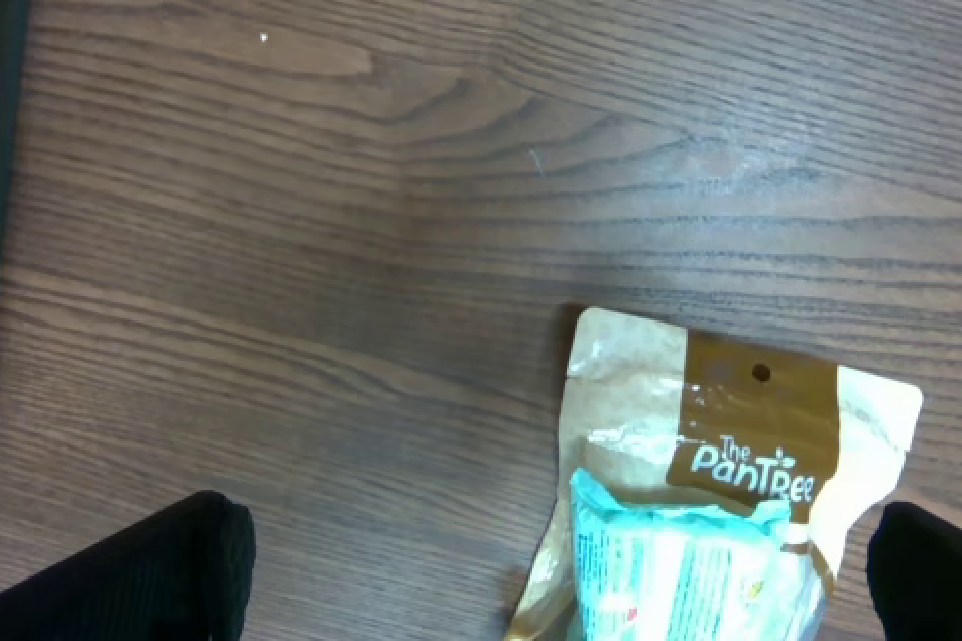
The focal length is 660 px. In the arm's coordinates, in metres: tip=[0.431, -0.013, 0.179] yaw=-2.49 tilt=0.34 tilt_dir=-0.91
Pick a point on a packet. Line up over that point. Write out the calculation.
Packet: pixel (708, 420)
Going straight down, the gripper lands at: (551, 327)
Offset right in the picture ≈ 0.059 m
Offset up in the picture ≈ -0.028 m
Picture right, in the arm's axes = (cos(yaw), sin(yaw)) = (cos(-2.49), sin(-2.49)) = (-0.795, -0.606)
Picture up, in the arm's axes = (-sin(yaw), cos(yaw)) = (0.606, -0.795)
Move = offset right × picture right + offset up × picture up = 0.059 × (-0.795, -0.606) + (-0.028) × (0.606, -0.795) = (-0.064, -0.013) m
New position = tip + move = (0.431, -0.013) + (-0.064, -0.013) = (0.367, -0.026) m
Distance to move = √((-0.064)² + (-0.013)²) = 0.065 m
Lined up before the move (within 0.02 m)? 0.065 ≥ 0.02, so no
